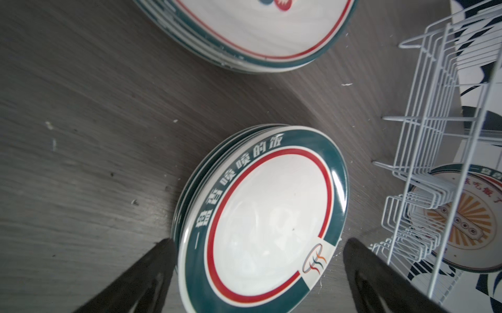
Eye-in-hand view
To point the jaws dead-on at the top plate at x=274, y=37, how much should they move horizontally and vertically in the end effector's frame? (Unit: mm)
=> Move 13 millimetres to the right and 99 millimetres up.
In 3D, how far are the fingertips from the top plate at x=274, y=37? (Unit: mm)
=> 126 millimetres, roughly.
